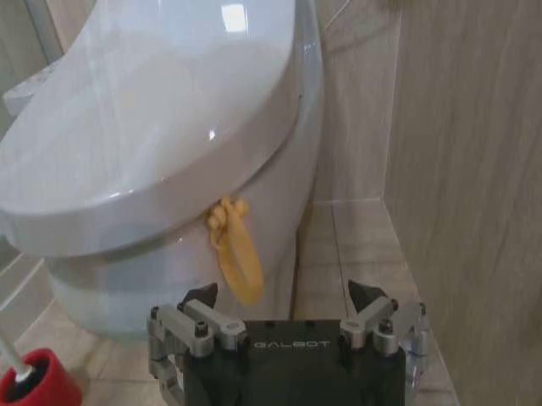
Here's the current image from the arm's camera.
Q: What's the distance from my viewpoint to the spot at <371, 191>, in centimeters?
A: 90.7
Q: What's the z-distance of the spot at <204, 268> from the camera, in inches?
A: 9.9
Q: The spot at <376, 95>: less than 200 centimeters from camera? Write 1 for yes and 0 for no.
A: 1
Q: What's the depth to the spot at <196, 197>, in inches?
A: 9.2
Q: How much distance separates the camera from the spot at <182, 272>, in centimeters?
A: 24.0
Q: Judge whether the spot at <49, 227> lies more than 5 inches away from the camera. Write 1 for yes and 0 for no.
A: 1
